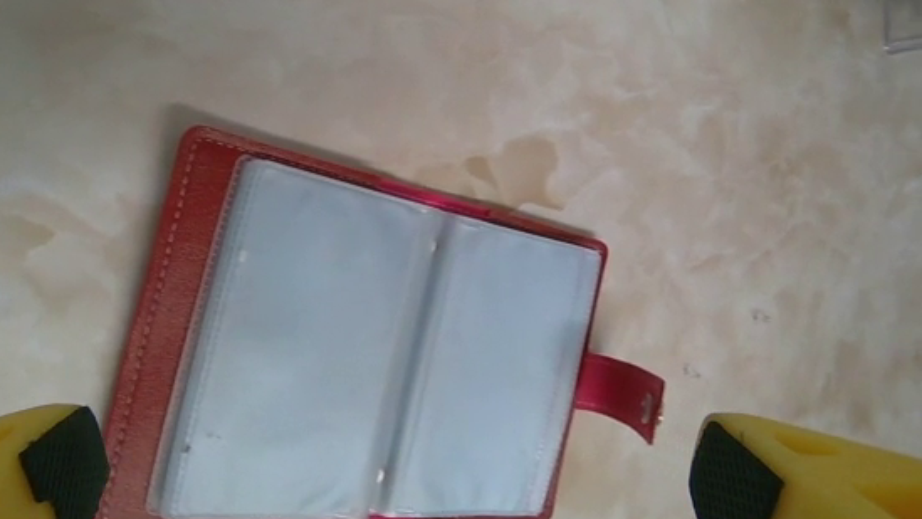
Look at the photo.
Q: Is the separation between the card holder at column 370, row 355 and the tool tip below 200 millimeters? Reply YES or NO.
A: YES.
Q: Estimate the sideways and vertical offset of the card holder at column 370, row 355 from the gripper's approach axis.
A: 7 millimeters to the left; 52 millimeters down.
